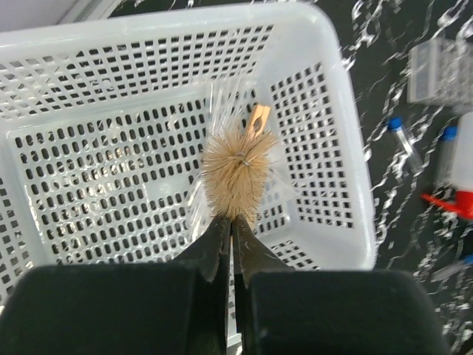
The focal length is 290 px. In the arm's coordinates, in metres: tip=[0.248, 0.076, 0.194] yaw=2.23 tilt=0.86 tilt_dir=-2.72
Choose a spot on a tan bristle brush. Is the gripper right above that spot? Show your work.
Tan bristle brush: at (238, 174)
Where the gripper would land: (194, 190)
Offset right in the image ≈ 0.001 m
Offset up in the image ≈ 0.022 m
Image right, in the arm's axes = (cos(yaw), sin(yaw)) = (cos(2.23), sin(2.23)) = (-0.612, 0.790)
Image up, in the arm's axes = (-sin(yaw), cos(yaw)) = (-0.790, -0.612)
Move = offset right * image right + offset up * image up = 0.001 * (-0.612, 0.790) + 0.022 * (-0.790, -0.612) = (-0.018, -0.013) m
Target = tip + move = (0.248, 0.076) + (-0.018, -0.013) = (0.230, 0.063) m
Distance to move = sqrt((-0.018)^2 + (-0.013)^2) = 0.022 m
Lined up (within 0.02 m)? 0.022 >= 0.02, so no
